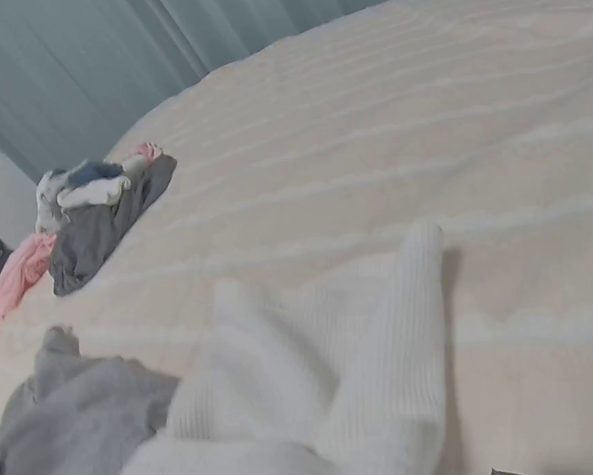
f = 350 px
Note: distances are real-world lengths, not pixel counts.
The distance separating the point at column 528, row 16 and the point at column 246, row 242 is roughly 49.0 centimetres.
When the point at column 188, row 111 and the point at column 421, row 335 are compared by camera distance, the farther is the point at column 188, row 111.
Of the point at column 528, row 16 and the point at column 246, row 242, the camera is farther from the point at column 528, row 16.
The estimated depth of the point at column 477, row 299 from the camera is 17.2 centimetres.
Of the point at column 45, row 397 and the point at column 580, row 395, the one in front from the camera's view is the point at column 580, row 395.
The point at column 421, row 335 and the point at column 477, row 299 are 4.3 centimetres apart.
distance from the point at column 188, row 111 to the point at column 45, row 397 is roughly 87.0 centimetres
